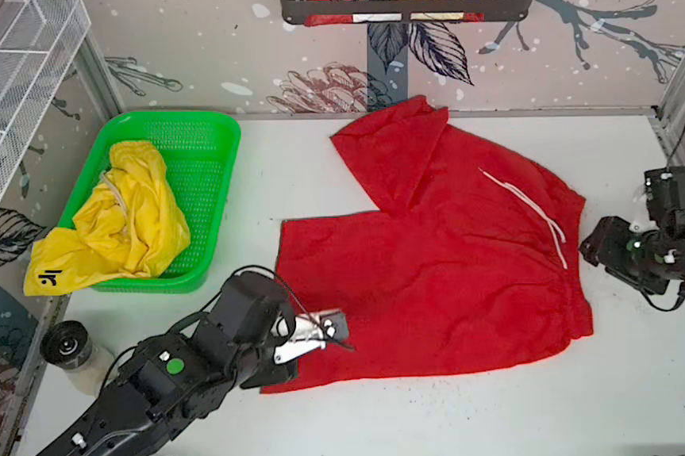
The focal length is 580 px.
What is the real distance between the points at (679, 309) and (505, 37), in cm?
63.4
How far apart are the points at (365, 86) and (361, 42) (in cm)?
10.7
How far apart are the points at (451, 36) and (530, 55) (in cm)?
17.1
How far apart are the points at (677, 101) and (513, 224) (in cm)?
49.2
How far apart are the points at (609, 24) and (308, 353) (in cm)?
85.4
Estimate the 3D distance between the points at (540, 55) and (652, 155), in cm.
30.7
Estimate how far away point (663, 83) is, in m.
1.228
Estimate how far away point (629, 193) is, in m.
1.097
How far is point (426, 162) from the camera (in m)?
1.108
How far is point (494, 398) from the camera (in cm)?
86.2
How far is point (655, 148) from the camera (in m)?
1.193
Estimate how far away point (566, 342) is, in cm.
88.9
